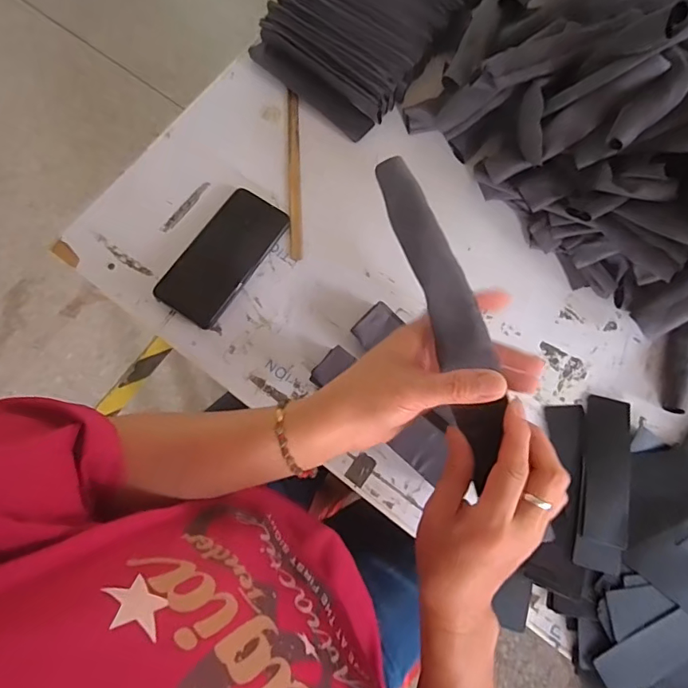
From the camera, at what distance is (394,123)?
1.975 feet

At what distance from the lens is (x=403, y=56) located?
1.873 ft

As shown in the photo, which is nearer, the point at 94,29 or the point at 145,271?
the point at 145,271

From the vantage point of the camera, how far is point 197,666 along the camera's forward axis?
0.241 metres

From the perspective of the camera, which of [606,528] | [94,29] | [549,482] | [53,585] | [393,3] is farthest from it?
[94,29]

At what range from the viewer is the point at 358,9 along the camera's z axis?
1.872 feet

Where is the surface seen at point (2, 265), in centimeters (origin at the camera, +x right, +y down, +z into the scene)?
(-103.7, -24.7, 143.3)

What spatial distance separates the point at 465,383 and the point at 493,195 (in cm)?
33.6

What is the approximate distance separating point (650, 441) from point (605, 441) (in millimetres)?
52

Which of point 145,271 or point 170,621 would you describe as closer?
point 170,621

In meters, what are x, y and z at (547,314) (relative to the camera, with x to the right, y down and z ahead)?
(0.239, -0.038, 0.568)

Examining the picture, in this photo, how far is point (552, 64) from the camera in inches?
19.91

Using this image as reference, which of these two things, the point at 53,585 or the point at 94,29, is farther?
the point at 94,29

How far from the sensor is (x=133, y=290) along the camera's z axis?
21.54 inches

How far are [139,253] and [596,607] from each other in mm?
611

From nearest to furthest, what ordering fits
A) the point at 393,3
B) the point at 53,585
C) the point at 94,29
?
the point at 53,585 → the point at 393,3 → the point at 94,29

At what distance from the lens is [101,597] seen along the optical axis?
0.233 meters

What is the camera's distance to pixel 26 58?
1.530 metres

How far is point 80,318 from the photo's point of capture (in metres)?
1.327

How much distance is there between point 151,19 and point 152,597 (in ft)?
6.816

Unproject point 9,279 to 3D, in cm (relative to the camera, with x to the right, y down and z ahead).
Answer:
(-102.4, -20.5, 145.0)

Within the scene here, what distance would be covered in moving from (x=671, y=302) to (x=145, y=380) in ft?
3.891

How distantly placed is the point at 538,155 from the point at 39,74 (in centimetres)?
176.0
